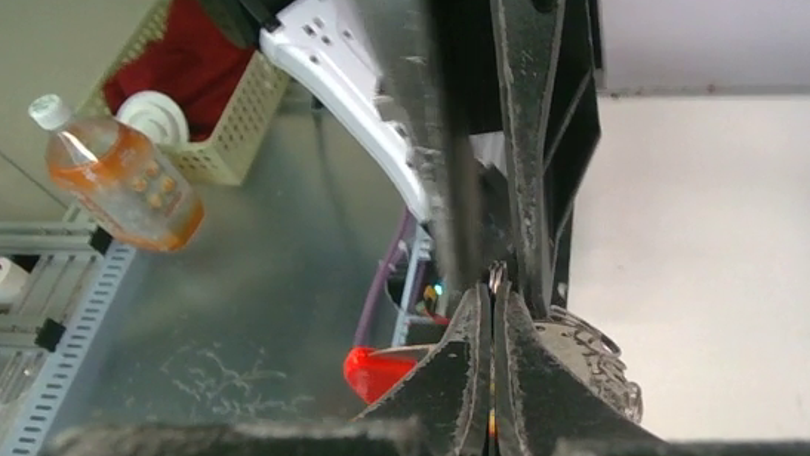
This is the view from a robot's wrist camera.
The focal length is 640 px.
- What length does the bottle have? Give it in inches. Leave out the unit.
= 7.8
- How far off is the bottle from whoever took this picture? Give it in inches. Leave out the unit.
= 24.1
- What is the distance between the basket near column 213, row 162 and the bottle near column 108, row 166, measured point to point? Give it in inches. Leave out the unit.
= 4.9
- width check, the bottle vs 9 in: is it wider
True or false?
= false
